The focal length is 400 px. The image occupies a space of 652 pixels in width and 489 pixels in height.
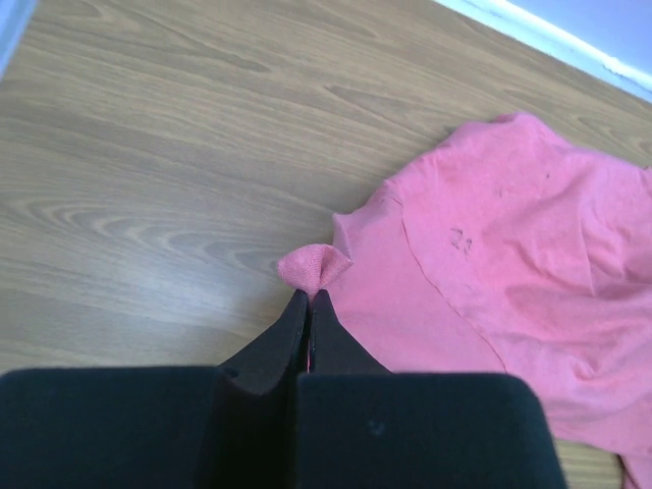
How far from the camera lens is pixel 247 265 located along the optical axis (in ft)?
0.998

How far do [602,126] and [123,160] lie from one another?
496 millimetres

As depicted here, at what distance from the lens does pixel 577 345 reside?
0.362 meters

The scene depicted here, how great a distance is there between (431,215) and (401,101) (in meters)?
0.114

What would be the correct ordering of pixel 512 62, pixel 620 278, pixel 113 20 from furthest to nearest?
pixel 512 62 → pixel 620 278 → pixel 113 20

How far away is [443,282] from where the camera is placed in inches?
13.52

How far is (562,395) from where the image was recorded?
0.337m

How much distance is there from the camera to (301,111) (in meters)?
0.341

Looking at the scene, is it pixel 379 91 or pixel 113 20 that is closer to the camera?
pixel 113 20

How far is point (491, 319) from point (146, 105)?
13.17 inches

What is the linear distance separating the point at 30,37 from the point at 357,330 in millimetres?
325

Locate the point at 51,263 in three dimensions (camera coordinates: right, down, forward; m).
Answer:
(-0.188, 0.009, 0.267)

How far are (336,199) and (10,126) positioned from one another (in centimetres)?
24.0

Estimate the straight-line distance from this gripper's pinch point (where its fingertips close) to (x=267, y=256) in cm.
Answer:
16.7

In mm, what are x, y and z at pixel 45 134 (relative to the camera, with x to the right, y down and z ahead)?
(-201, -82, 280)

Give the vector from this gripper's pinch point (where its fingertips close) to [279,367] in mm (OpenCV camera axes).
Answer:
(-4, 7, -71)

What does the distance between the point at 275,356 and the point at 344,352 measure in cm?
1.5

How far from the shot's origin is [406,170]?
1.127ft

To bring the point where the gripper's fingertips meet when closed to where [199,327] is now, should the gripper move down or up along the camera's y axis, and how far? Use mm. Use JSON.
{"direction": "down", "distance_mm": 39}

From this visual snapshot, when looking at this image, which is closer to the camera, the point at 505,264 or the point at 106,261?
the point at 106,261

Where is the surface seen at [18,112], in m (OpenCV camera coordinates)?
(-0.218, -0.097, 0.277)

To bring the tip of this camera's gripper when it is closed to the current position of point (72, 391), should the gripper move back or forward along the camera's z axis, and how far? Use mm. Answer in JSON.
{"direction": "back", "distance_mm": 116}

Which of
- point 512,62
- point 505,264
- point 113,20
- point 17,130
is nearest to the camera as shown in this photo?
point 17,130

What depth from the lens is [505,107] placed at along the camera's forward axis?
1.352 feet

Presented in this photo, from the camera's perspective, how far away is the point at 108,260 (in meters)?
0.277

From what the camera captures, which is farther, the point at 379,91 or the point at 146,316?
the point at 379,91

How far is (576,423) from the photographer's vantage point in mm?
353
